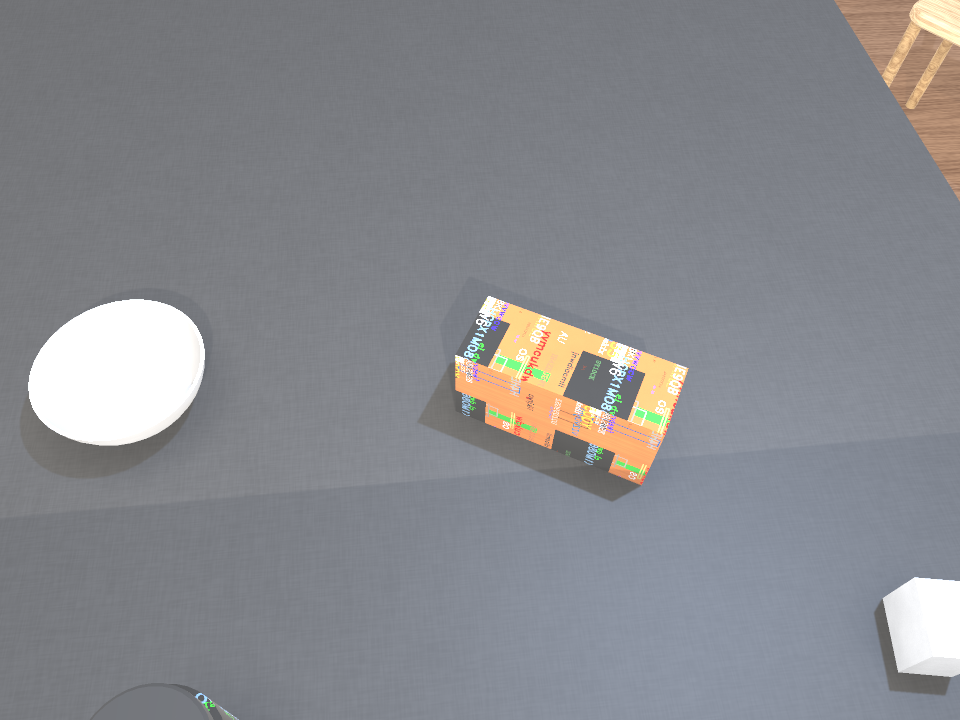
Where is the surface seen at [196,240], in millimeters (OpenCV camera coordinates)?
(-280, -118, 764)

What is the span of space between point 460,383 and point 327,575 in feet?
0.586

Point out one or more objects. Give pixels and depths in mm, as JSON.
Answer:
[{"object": "box", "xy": [566, 388], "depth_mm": 575}]

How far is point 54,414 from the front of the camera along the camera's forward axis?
61.6 cm

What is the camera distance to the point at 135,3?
0.982 metres

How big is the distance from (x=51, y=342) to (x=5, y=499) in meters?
0.129

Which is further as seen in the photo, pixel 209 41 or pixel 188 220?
pixel 209 41

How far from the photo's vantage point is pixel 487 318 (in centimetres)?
60.9

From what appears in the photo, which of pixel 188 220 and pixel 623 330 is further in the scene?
pixel 188 220

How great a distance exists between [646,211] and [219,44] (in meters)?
0.557

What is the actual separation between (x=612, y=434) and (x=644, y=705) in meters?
0.190

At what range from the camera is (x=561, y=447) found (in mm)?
634

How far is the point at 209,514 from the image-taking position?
0.606m

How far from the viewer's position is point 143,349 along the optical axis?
0.678 metres

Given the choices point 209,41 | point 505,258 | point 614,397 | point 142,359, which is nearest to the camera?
point 614,397

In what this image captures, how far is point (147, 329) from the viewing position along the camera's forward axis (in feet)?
2.208

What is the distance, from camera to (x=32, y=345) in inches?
27.18

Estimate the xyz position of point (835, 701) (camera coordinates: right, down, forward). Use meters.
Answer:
(0.249, 0.239, 0.541)
